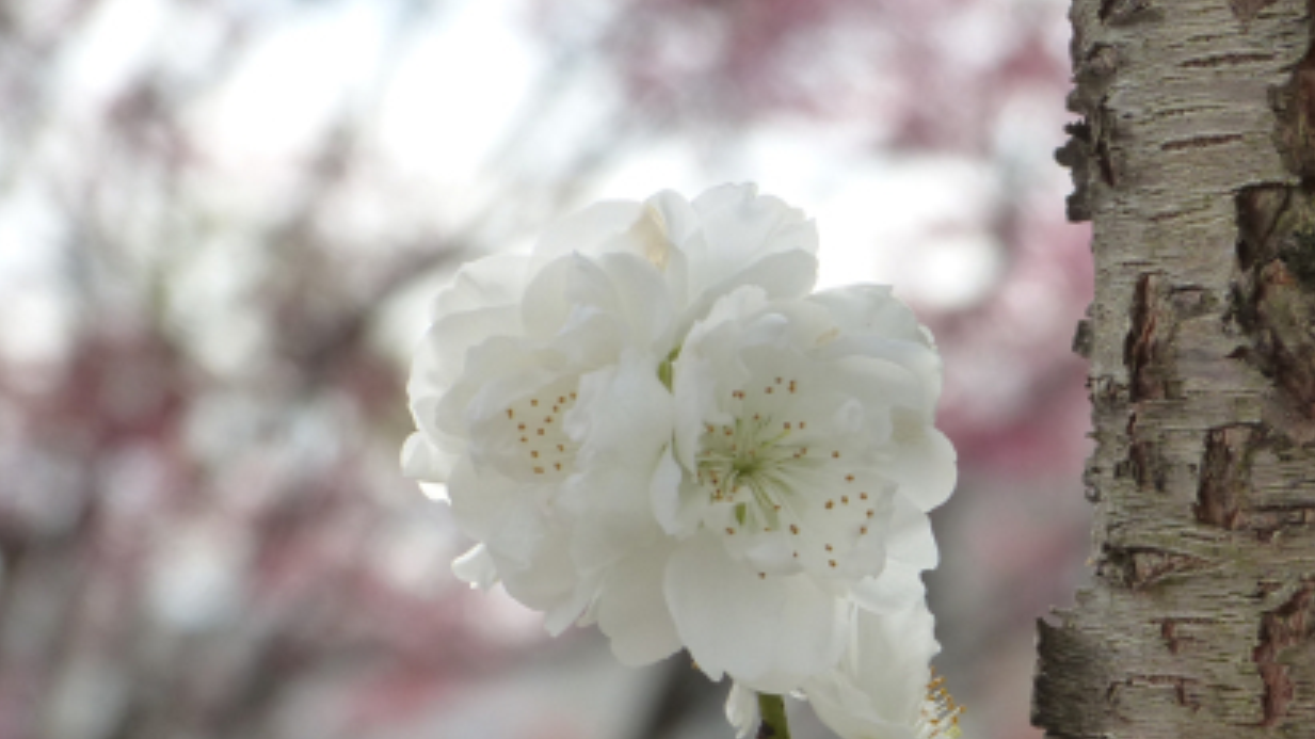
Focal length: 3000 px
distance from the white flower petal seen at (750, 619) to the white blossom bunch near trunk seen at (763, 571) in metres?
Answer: 0.006 m
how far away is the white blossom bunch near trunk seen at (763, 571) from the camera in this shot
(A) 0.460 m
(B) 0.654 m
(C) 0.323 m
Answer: C
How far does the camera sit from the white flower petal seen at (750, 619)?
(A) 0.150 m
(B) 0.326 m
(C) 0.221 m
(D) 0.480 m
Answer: B
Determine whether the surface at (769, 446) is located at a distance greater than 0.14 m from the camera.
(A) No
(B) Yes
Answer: B
